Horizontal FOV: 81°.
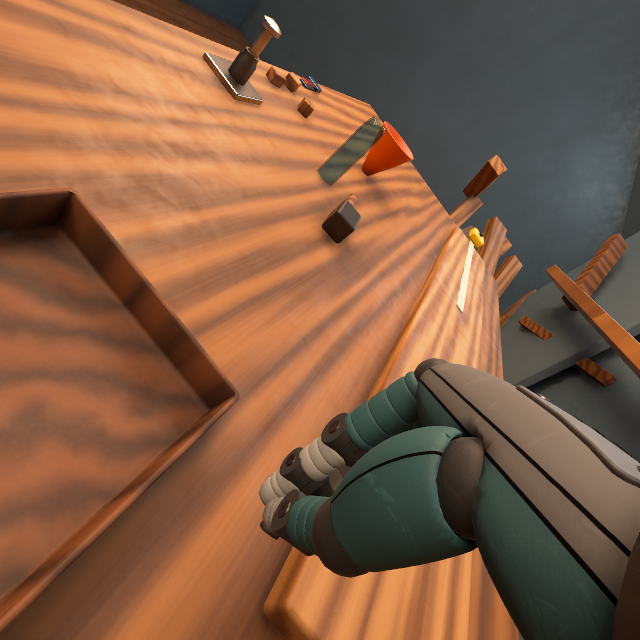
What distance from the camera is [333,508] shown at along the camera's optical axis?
9.0 cm

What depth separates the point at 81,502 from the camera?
0.22m

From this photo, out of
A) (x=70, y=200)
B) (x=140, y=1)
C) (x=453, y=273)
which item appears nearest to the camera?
(x=70, y=200)

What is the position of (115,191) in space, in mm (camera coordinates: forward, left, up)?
(356, 194, 122)

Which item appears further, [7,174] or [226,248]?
[226,248]

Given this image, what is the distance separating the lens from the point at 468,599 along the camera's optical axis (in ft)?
1.25

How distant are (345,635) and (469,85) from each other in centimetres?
334.8

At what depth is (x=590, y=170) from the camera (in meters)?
2.68

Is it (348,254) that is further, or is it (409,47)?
(409,47)

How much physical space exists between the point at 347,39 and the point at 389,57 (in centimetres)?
37.4

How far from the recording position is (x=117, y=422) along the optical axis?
9.89 inches

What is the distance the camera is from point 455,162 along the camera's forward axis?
2983mm

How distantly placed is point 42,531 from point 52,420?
0.06 metres

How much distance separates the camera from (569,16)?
2.42 meters

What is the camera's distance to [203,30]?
2.64 m

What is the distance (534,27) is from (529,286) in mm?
1812

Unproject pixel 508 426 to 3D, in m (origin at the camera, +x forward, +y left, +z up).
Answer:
(0.071, -0.035, -0.020)

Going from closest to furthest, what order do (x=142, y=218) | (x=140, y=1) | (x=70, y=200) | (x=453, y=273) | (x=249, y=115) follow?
(x=70, y=200) → (x=142, y=218) → (x=249, y=115) → (x=453, y=273) → (x=140, y=1)

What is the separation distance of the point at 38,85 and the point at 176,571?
0.43 metres

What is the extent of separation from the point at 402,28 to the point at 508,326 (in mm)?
2333

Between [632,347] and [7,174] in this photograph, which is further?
[632,347]

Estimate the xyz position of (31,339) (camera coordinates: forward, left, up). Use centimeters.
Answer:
(23.9, 18.4, -1.2)

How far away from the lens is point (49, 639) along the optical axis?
18.3 cm
